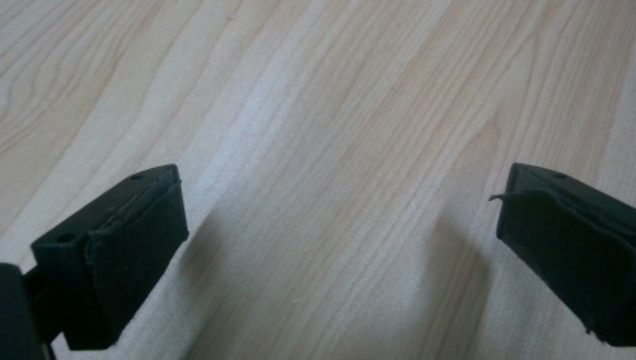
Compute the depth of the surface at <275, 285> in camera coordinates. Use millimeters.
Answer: Approximately 96 mm
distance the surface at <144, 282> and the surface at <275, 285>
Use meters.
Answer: Approximately 0.037 m
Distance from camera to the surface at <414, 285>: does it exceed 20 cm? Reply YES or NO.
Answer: NO
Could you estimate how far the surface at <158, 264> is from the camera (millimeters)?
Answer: Approximately 74 mm
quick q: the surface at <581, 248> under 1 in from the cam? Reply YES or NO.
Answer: NO
